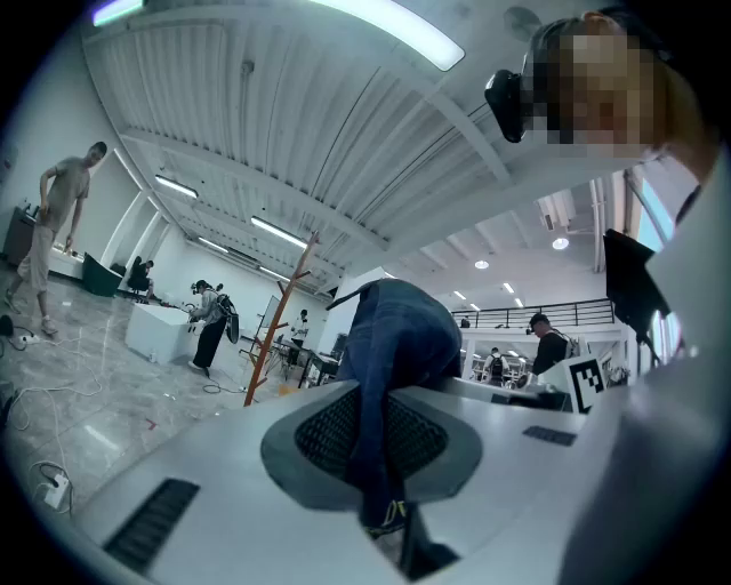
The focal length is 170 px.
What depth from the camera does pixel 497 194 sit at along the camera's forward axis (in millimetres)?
1281

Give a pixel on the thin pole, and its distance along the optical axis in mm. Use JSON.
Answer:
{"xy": [268, 337], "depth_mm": 789}

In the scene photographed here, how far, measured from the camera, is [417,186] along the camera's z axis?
1719 mm

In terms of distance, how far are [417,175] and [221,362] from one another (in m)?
4.518

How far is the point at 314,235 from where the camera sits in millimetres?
974

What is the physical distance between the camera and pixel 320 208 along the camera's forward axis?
92.77 inches

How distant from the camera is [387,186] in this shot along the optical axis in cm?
183.5

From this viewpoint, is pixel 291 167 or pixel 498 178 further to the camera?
pixel 291 167

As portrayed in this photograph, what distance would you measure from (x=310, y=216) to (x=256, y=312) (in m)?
4.763

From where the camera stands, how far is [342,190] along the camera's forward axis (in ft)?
6.790

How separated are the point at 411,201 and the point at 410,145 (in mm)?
711

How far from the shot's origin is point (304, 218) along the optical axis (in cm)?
286.9

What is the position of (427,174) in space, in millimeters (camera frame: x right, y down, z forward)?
(661, -1254, 1529)

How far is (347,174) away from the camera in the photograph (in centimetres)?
181.3

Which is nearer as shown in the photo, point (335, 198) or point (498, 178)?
point (498, 178)

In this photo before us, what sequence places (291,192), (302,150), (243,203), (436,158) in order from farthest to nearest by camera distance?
(243,203) → (291,192) → (302,150) → (436,158)

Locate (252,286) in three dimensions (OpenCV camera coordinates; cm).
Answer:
(-410.7, -29.0, 571.6)

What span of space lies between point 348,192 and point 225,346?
506.9cm
